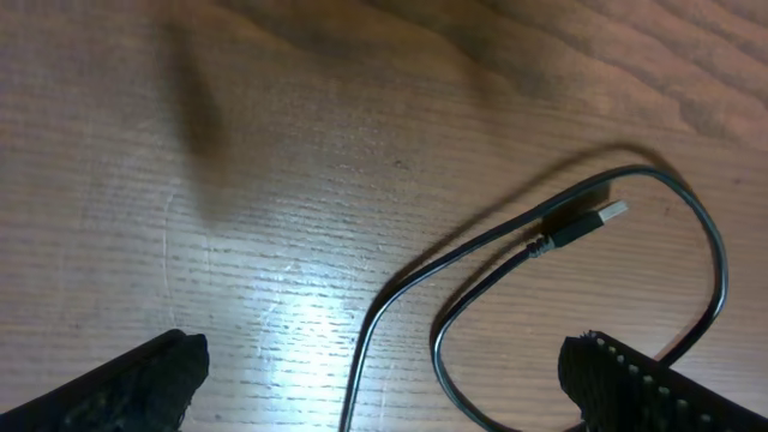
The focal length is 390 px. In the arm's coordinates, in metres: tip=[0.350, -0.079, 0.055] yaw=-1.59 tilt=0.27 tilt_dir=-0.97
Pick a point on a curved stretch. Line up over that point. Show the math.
Curved stretch: at (388, 295)
Where the gripper would land: (348, 254)
Gap right in the picture ~ 0.016 m
Gap up in the picture ~ -0.020 m
Picture right, in the arm's axes = (cos(yaw), sin(yaw)) = (cos(-1.59), sin(-1.59)) = (-0.019, -1.000)
Picture up, in the arm's axes = (-sin(yaw), cos(yaw)) = (1.000, -0.019)
Move = gap right * picture right + gap up * picture up = 0.016 * (-0.019, -1.000) + (-0.020) * (1.000, -0.019) = (-0.020, -0.016) m
Goal = tip + move = (0.350, -0.079) + (-0.020, -0.016) = (0.330, -0.095) m
Distance to move = sqrt((-0.020)**2 + (-0.016)**2) = 0.026 m
Lined up already (within 0.02 m)? 0.026 >= 0.02, so no
